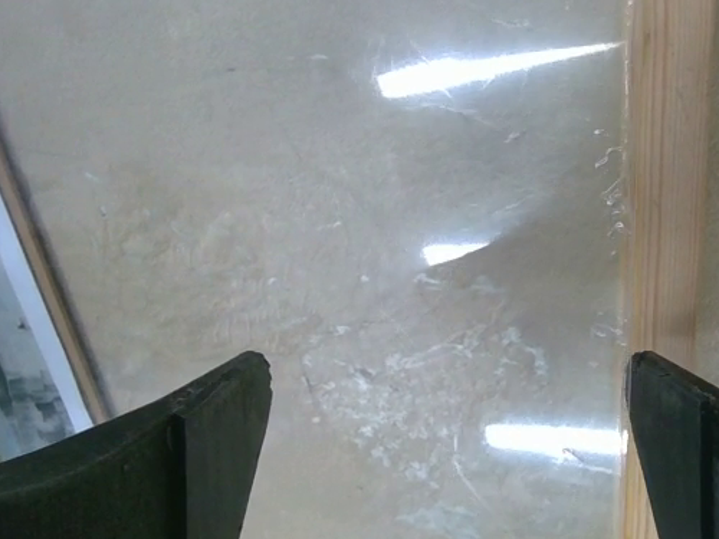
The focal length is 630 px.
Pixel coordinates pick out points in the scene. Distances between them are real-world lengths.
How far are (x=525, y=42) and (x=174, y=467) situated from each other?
13.3 centimetres

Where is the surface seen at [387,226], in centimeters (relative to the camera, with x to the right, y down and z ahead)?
(0.9, -1.3, 19.8)

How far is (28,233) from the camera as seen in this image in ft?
0.859

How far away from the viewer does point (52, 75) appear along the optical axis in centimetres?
23.7

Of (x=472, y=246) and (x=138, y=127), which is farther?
(x=138, y=127)

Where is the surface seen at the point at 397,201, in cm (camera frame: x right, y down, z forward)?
(1.2, -2.1, 19.4)

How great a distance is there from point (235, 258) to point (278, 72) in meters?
0.066

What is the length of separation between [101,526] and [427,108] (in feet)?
0.449

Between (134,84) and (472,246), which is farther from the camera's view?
(134,84)

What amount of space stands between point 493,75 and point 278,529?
19.8 centimetres

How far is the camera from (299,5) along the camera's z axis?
18.9 centimetres

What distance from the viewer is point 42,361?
282 mm

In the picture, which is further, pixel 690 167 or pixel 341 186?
pixel 341 186

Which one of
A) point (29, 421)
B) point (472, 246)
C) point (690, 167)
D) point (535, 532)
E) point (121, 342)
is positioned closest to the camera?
point (690, 167)

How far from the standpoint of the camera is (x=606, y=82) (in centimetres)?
15.8

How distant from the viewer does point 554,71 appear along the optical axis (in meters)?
0.163

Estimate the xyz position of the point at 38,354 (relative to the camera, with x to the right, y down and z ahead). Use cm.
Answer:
(-13.3, 3.6, 28.1)

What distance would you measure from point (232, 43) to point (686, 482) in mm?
175

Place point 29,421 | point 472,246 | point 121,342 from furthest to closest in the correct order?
point 29,421 → point 121,342 → point 472,246

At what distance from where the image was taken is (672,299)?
159 mm

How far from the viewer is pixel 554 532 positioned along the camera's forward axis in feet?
0.674

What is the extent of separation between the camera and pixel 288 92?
199 millimetres
